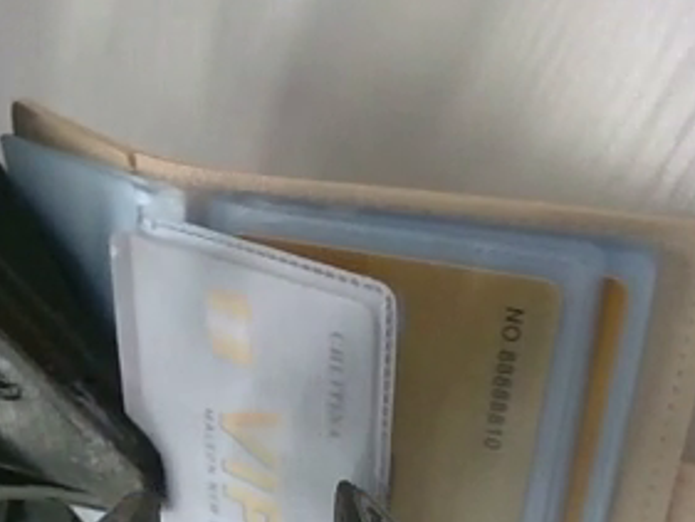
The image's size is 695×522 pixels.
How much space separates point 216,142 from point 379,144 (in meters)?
0.071

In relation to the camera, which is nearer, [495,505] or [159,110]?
[495,505]

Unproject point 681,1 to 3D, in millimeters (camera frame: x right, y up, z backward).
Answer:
(55, 43, -172)

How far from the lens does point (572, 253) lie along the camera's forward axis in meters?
0.155

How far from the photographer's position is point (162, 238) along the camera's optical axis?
6.28 inches

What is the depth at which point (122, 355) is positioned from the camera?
0.564ft

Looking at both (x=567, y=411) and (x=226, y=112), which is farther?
(x=226, y=112)

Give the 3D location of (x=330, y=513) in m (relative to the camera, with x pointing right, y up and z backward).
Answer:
(-0.003, -0.041, -0.154)

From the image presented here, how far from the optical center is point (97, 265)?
18.5 centimetres

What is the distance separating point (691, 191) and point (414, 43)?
7.6cm

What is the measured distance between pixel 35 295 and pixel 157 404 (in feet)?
0.120

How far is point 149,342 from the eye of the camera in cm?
16.7

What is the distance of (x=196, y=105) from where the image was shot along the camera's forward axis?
292 millimetres

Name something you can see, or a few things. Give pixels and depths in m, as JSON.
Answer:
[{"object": "thin silver-white rectangular VIP card", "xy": [268, 414], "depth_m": 0.155}, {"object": "gold-tan card", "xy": [481, 399], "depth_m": 0.162}]

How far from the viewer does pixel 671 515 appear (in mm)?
163

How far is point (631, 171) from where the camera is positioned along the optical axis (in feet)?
0.586

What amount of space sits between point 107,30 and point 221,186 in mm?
191

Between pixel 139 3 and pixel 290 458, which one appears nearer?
pixel 290 458
